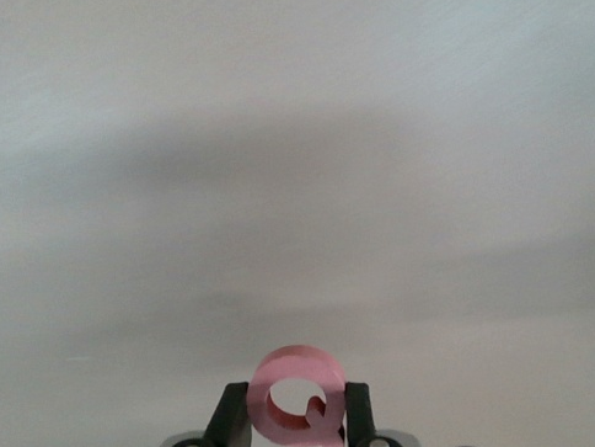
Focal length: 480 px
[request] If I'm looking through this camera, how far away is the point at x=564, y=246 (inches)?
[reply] 8.6
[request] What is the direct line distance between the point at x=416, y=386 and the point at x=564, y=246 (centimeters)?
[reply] 10.3
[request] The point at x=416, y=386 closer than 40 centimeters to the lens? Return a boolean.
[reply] true
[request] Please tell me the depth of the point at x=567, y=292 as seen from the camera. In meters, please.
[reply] 0.224
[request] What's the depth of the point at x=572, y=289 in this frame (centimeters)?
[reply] 22.3
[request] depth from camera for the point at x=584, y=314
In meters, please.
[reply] 0.226
